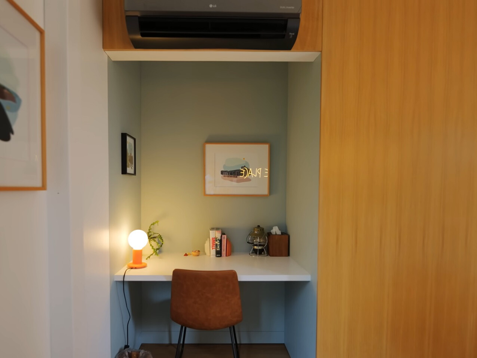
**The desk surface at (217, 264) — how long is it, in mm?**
approx. 1070mm

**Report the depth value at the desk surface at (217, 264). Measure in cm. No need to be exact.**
approx. 221cm

